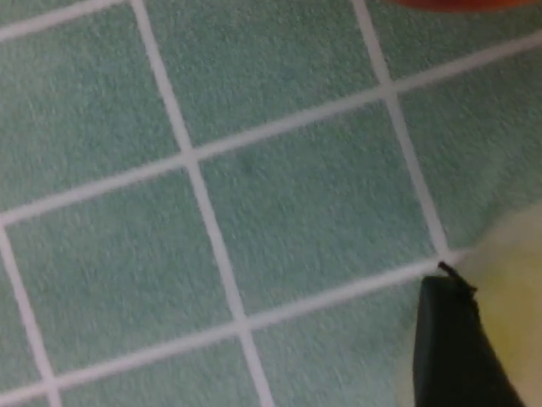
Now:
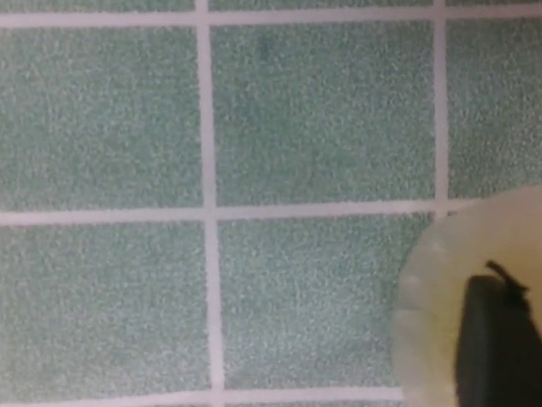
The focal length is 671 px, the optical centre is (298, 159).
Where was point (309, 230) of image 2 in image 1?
[333, 314]
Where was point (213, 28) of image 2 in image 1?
[200, 162]
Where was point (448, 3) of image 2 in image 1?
[393, 78]
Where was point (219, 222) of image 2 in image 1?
[252, 331]
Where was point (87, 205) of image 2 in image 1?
[137, 345]
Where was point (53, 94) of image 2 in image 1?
[85, 258]
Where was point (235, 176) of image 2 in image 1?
[254, 284]
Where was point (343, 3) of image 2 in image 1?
[302, 108]
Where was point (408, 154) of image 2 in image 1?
[400, 222]
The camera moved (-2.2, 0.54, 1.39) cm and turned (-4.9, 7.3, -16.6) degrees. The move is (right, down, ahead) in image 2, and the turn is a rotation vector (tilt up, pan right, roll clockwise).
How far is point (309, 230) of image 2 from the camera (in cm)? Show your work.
Same point in image 1: (333, 314)
Lens distortion: small
Corrected for the turn = (333, 314) rotated by (4.9, -7.3, 16.6) degrees = (212, 247)
Disparity in x = 212 - 309 = -97 px
Pixels from centre = 212 - 298 = -86 px
Depth = (focal length * move right - pixels from centre * move ahead) / disparity = (671 * (-2.2) - (-86) * 1.39) / (-97) = (-1476.2 - (-119.54)) / (-97) = -1356.66 / (-97) = 14.0 cm
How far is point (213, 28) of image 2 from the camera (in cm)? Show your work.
Same point in image 1: (200, 162)
Lens distortion: small
Corrected for the turn = (200, 162) rotated by (4.9, -7.3, 16.6) degrees = (123, 63)
Disparity in x = 123 - 213 = -90 px
Pixels from centre = 123 - 298 = -175 px
Depth = (focal length * move right - pixels from centre * move ahead) / disparity = (671 * (-2.2) - (-175) * 1.39) / (-90) = (-1476.2 - (-243.25)) / (-90) = -1232.95 / (-90) = 13.7 cm
